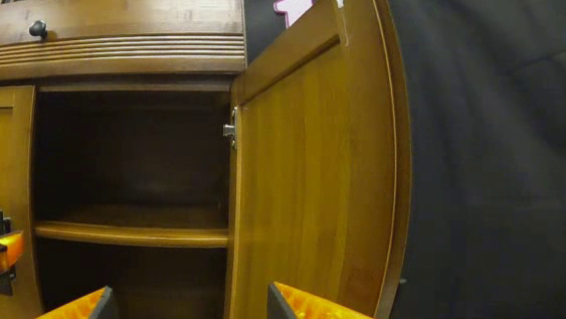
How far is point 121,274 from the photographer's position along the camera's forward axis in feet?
2.23

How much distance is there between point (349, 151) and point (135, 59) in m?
0.32

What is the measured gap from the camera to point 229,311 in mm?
389

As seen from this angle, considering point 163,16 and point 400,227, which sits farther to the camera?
point 163,16

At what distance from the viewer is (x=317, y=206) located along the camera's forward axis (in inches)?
7.71

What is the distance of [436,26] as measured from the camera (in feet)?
3.23

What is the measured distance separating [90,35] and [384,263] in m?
0.43

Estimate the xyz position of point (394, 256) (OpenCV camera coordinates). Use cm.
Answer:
(5.2, 4.7, 13.1)

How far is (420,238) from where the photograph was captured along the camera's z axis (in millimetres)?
1047

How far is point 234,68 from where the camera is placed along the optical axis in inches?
15.39

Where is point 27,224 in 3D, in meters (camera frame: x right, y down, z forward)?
(-0.329, 0.110, 0.321)

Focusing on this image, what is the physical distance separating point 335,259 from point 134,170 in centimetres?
66.4

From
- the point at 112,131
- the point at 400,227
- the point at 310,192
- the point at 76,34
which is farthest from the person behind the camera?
the point at 112,131

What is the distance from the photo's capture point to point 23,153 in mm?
321

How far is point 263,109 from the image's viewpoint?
0.30 metres

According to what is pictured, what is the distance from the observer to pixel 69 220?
412 millimetres

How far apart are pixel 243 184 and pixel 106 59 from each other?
25.2cm

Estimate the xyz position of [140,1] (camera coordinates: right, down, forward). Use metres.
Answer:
(-0.184, -0.253, 0.366)

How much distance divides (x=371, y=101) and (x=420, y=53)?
3.628 feet

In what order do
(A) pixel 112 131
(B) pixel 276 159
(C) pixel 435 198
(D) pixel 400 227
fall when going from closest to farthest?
(D) pixel 400 227, (B) pixel 276 159, (A) pixel 112 131, (C) pixel 435 198

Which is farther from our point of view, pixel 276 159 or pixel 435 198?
pixel 435 198

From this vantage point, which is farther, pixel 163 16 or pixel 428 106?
pixel 428 106

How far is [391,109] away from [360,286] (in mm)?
92
